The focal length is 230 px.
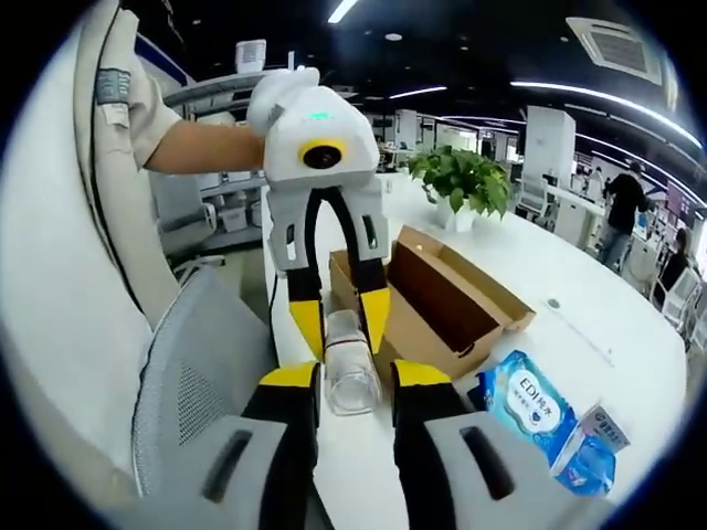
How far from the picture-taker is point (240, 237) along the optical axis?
2.255 meters

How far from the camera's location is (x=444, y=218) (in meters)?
0.774

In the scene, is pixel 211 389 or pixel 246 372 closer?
pixel 211 389

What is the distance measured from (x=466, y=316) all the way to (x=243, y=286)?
176.6 cm

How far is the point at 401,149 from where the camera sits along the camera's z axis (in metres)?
5.660

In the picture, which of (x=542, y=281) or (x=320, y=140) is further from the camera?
(x=542, y=281)

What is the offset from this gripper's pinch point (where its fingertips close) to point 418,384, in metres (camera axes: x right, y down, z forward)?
(0.013, -0.007, -0.049)

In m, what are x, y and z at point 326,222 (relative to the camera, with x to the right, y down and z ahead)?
(-0.102, -0.140, 0.832)

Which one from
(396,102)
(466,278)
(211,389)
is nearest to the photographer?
(211,389)

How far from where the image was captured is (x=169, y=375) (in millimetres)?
148

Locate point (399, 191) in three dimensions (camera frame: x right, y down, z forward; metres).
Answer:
(0.255, -0.397, 1.269)

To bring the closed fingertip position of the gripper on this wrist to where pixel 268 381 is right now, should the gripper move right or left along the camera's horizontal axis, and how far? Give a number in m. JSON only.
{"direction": "left", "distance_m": 0.046}

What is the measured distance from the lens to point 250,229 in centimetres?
242.0

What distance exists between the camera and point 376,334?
15.6 centimetres

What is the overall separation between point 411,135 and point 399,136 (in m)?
0.356

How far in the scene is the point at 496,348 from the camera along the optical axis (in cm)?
32.6

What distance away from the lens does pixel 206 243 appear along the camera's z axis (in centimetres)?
214.5

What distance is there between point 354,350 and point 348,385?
24 mm

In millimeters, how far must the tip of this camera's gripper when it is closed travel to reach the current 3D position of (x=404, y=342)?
251

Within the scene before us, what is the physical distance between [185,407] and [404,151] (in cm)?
626.9

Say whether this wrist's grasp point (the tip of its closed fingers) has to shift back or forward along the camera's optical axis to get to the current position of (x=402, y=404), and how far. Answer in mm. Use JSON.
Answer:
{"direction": "back", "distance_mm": 61}

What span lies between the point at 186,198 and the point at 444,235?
81.58 inches

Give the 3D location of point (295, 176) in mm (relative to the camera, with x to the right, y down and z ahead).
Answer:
(-38, -55, 139)

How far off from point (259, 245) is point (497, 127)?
626.3 centimetres

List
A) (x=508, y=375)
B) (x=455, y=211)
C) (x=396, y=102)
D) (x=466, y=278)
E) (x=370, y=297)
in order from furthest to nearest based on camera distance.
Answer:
(x=396, y=102) → (x=455, y=211) → (x=466, y=278) → (x=508, y=375) → (x=370, y=297)

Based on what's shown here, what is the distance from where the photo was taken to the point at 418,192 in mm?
1266

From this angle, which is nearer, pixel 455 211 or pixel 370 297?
pixel 370 297
